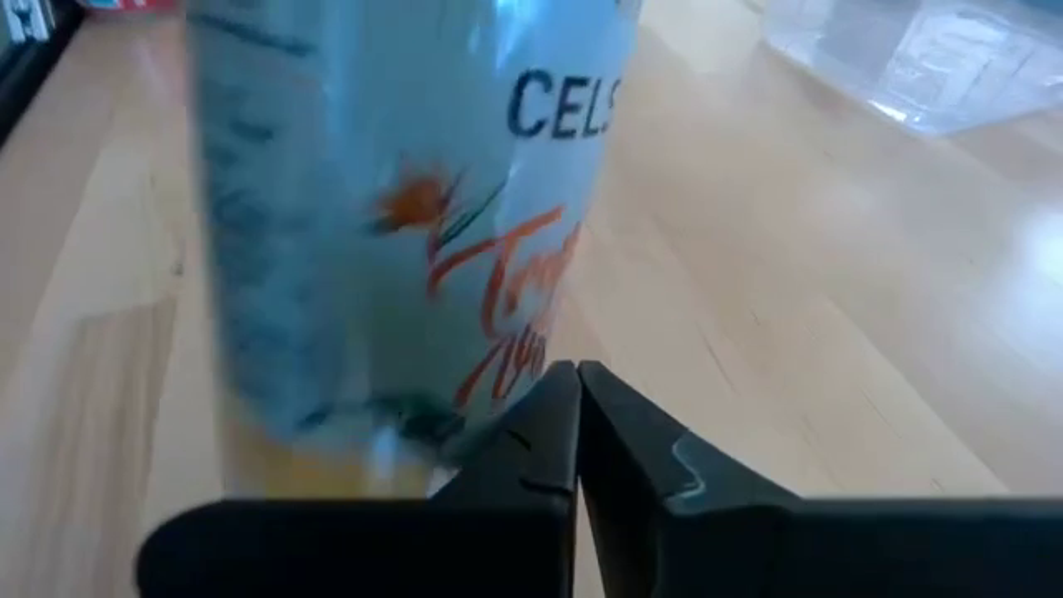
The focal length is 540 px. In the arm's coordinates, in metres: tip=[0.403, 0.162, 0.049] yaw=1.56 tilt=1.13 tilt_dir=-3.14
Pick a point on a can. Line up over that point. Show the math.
Can: at (404, 117)
Spot straight below the gripper: (571, 508)
Error right in the image ≈ -0.023 m
Error up in the image ≈ -0.004 m
Image right, in the arm's axes = (cos(yaw), sin(yaw)) = (cos(1.56), sin(1.56)) = (0.011, 1.000)
Image up, in the arm's axes = (-sin(yaw), cos(yaw)) = (-1.000, 0.011)
Move = error right * image right + error up * image up = -0.023 * (0.011, 1.000) + (-0.004) * (-1.000, 0.011) = (0.004, -0.023) m
New position = tip + move = (0.403, 0.162) + (0.004, -0.023) = (0.407, 0.139) m
Length of the move = sqrt(0.004^2 + (-0.023)^2) = 0.023 m
Lined up to begin with (within 0.02 m)? 0.023 >= 0.02, so no
